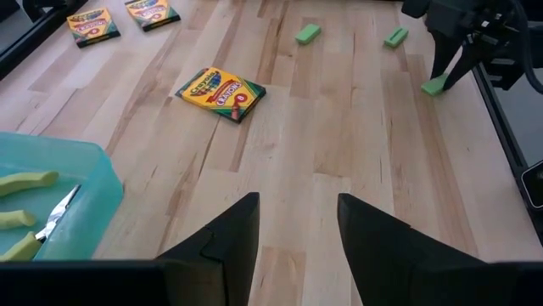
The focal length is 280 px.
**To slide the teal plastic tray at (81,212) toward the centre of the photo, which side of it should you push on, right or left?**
left

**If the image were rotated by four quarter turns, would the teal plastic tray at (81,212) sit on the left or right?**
left

